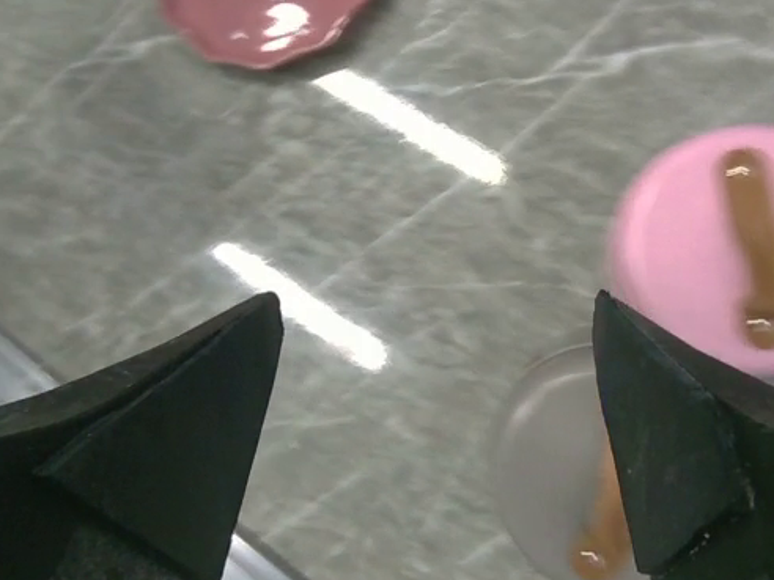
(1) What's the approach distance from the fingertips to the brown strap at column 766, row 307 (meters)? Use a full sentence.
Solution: Moving straight along its axis, the tool tip reaches the level of the brown strap at column 766, row 307 after 0.054 m.
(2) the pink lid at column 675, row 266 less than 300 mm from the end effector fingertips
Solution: Yep.
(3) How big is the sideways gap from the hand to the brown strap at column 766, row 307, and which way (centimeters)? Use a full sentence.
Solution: Taken left-right from the claw, the brown strap at column 766, row 307 is located 12.9 cm right.
